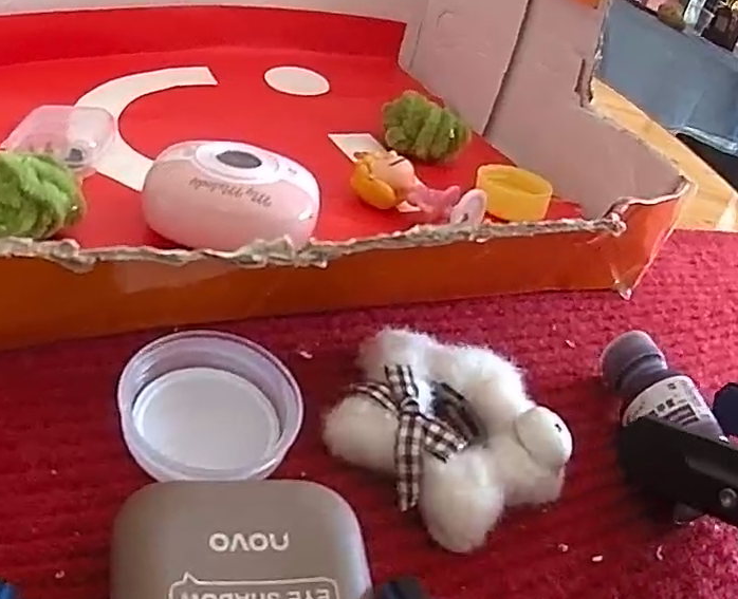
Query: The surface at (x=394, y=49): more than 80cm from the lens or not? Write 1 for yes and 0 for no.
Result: 0
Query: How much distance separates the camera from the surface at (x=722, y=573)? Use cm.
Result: The surface at (x=722, y=573) sits about 16cm away.
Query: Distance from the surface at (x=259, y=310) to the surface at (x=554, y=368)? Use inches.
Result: Approximately 4in.
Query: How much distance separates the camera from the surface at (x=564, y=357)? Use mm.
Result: The camera is 211mm from the surface at (x=564, y=357).
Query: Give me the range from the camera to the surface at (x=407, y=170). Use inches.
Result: Approximately 9in.
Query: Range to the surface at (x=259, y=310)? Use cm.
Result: It's roughly 17cm from the lens.
